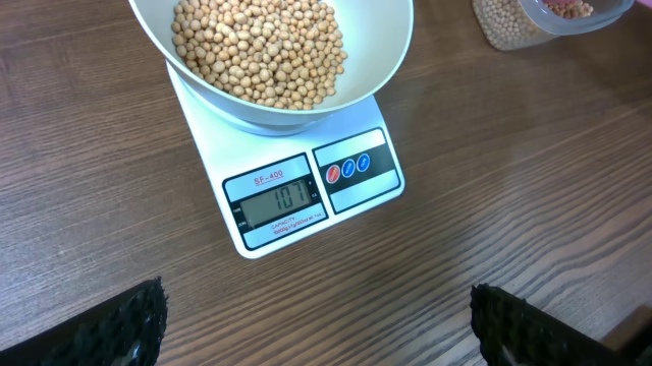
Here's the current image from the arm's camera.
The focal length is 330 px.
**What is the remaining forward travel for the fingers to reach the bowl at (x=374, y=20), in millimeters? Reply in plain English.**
The forward offset of the bowl at (x=374, y=20) from the gripper's fingertips along the tool axis is 200 mm.

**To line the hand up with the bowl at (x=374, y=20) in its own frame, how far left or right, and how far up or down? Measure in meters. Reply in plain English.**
The alignment correction needed for the bowl at (x=374, y=20) in the gripper's frame is 0.035 m right and 0.074 m up.

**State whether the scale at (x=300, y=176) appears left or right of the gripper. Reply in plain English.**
Relative to my fingers, the scale at (x=300, y=176) is on my left.

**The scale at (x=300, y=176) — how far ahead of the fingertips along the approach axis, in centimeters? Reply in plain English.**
Moving straight along its axis, the tool tip reaches the level of the scale at (x=300, y=176) after 16.3 cm.

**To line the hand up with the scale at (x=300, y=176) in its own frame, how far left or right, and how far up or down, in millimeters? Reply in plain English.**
To center the scale at (x=300, y=176) on the tool axis, the gripper moves 21 mm left and 36 mm down.

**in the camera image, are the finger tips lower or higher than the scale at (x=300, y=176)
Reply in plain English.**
The finger tips are lower in the camera image.

